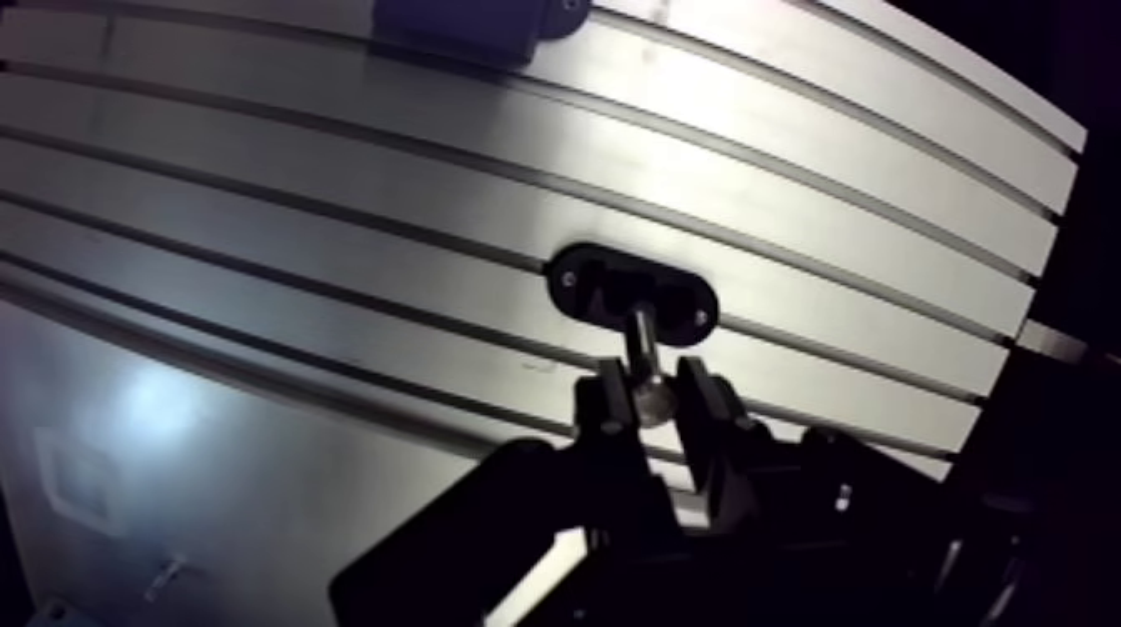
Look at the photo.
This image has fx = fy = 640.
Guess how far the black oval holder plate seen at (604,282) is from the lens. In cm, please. 36 centimeters
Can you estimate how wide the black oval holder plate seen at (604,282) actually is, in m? 0.04 meters
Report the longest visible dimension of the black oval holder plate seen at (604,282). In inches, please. 4 inches
